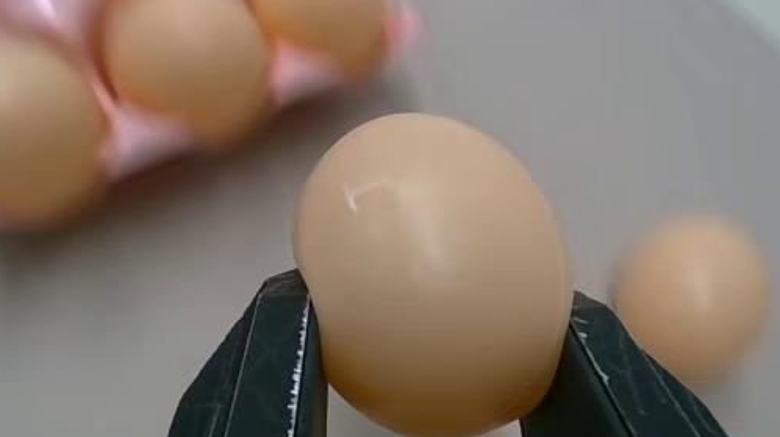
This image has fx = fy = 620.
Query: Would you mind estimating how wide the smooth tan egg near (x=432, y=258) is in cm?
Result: 3.2
